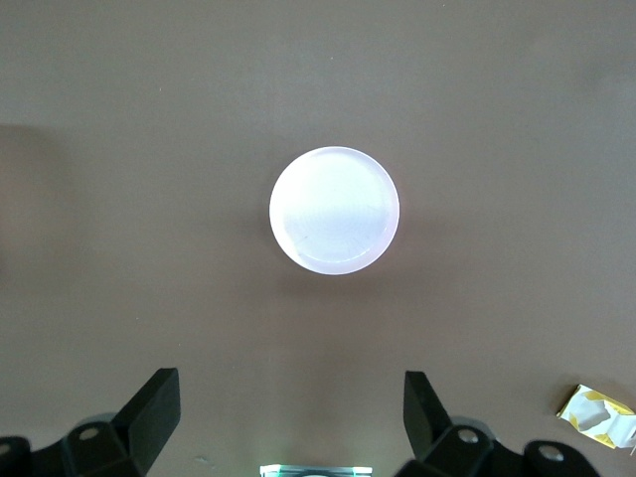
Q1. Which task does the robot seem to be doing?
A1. Possibly reaching for an object

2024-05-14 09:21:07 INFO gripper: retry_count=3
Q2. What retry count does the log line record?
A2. The log line records a retry count of 3.

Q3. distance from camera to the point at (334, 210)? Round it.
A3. I'd estimate 57 centimetres.

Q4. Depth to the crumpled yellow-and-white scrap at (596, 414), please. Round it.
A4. The camera is 61 centimetres from the crumpled yellow-and-white scrap at (596, 414).

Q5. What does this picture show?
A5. A round white object sits on a plain greyish-brown surface, with black gripper fingers at the bottom edge and a yellow-and-white item at the lower right.

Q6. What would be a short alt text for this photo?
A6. White disc above a robot gripper

